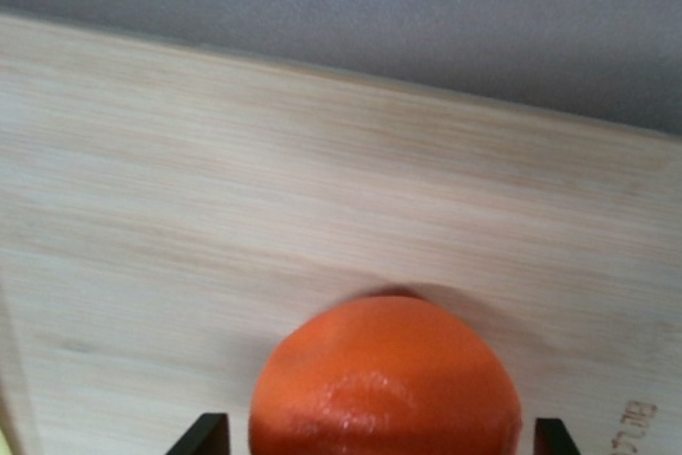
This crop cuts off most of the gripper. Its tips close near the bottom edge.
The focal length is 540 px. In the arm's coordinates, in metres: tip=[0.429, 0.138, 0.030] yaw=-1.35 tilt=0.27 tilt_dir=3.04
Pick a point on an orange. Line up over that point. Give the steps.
Orange: pixel (386, 423)
Where the gripper would land: (382, 449)
Gap right in the picture ≈ 0.006 m
Gap up in the picture ≈ 0.032 m
Picture right, in the arm's axes = (cos(yaw), sin(yaw)) = (cos(-1.35), sin(-1.35)) = (0.219, -0.976)
Picture up, in the arm's axes = (-sin(yaw), cos(yaw)) = (0.976, 0.219)
Move = gap right × picture right + gap up × picture up = 0.006 × (0.219, -0.976) + 0.032 × (0.976, 0.219) = (0.033, 0.001) m
Target = tip + move = (0.429, 0.138) + (0.033, 0.001) = (0.462, 0.139) m
Length of the move = √(0.033² + 0.001²) = 0.033 m
Lined up before the move (within 0.02 m)? 0.033 ≥ 0.02, so no
